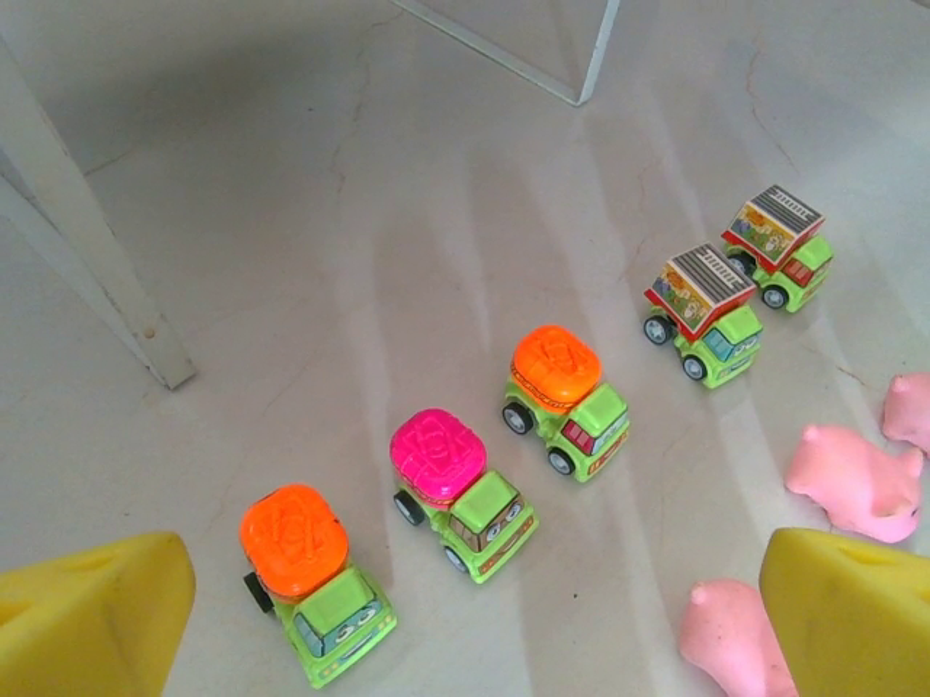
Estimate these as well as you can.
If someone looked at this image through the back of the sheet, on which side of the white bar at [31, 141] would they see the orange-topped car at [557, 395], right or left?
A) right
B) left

B

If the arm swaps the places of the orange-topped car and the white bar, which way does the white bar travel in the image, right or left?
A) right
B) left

A

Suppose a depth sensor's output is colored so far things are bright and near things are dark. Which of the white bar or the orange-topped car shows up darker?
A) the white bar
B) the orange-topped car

A

